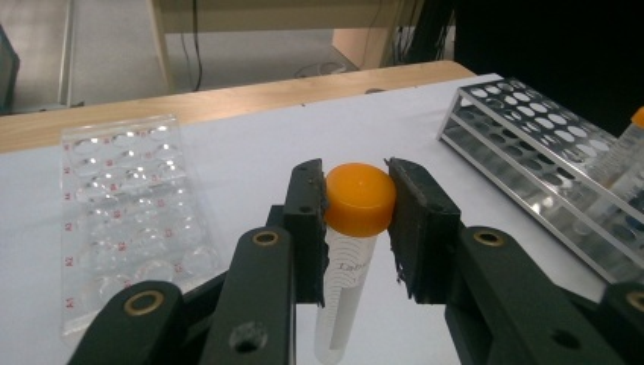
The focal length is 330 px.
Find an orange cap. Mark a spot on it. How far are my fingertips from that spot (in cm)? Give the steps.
Where the fingertips would meet: at (349, 204), depth ~ 11.4 cm
Orange cap: at (360, 189), depth ~ 9.5 cm
Forward = object depth - fingertip depth = 9.5 - 11.4 = -1.9 cm
Right of the fingertips ~ 0.2 cm
Down from the fingertips ~ -0.5 cm
Total distance = sqrt(forward**2 + right**2 + down**2) = sqrt((-1.9)**2 + 0.2**2 + (-0.5)**2) = 2.0 cm
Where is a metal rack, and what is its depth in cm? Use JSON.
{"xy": [533, 140], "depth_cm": 31.3}
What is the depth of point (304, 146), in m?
0.37
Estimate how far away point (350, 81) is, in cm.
54.0
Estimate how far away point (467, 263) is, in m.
0.07
